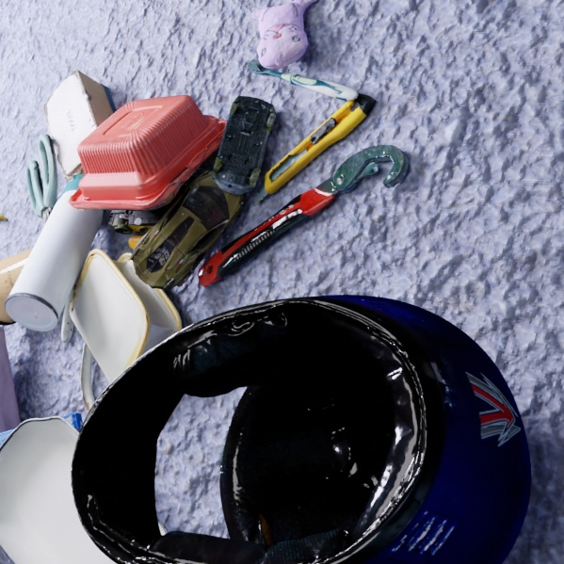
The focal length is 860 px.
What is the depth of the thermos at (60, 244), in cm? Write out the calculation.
Edges: (78, 176), (12, 320)
Physical size across the view ≈ 20.0 cm
Size in pixels = √((78 - 12)² + (320 - 176)²) = 158 px
Distance from the camera = focal length · physical size / size in pixels = 860 · 20.0 / 158 = 108.9 cm
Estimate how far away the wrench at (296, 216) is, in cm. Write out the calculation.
Edges: (200, 268), (408, 154)
Physical size across the view ≈ 25.4 cm
Size in pixels = √((408 - 200)² + (268 - 154)²) = 237 px
Distance from the camera = focal length · physical size / size in pixels = 860 · 25.4 / 237 = 92.2 cm
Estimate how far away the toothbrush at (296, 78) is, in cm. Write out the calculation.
Edges: (248, 64), (357, 97)
Physical size across the view ≈ 12.9 cm
Size in pixels = √((357 - 248)² + (97 - 64)²) = 114 px
Distance from the camera = focal length · physical size / size in pixels = 860 · 12.9 / 114 = 97.3 cm
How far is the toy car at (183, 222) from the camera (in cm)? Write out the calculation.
Edges: (222, 189), (144, 282)
Physical size across the view ≈ 13.7 cm
Size in pixels = √((222 - 144)² + (282 - 189)²) = 121 px
Distance from the camera = focal length · physical size / size in pixels = 860 · 13.7 / 121 = 97.4 cm
